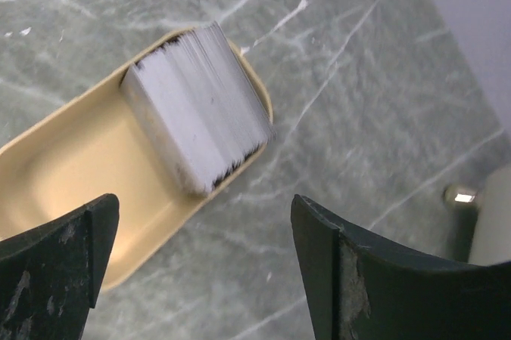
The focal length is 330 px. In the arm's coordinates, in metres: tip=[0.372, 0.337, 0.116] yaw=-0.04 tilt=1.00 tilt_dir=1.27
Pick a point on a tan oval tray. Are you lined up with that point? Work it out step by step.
Tan oval tray: pixel (82, 156)
Going straight down, the gripper lands at: (157, 196)
Error right in the image ≈ -0.054 m
Error up in the image ≈ 0.028 m
Image right, in the arm's axes = (cos(yaw), sin(yaw)) = (cos(-0.04), sin(-0.04)) = (0.999, -0.040)
Image up, in the arm's axes = (-sin(yaw), cos(yaw)) = (0.040, 0.999)
Move = error right × image right + error up × image up = -0.054 × (0.999, -0.040) + 0.028 × (0.040, 0.999) = (-0.053, 0.030) m
Goal = tip + move = (0.372, 0.337) + (-0.053, 0.030) = (0.319, 0.367) m
Distance to move = √((-0.053)² + 0.030²) = 0.061 m
Lined up (within 0.02 m)? 0.061 ≥ 0.02, so no
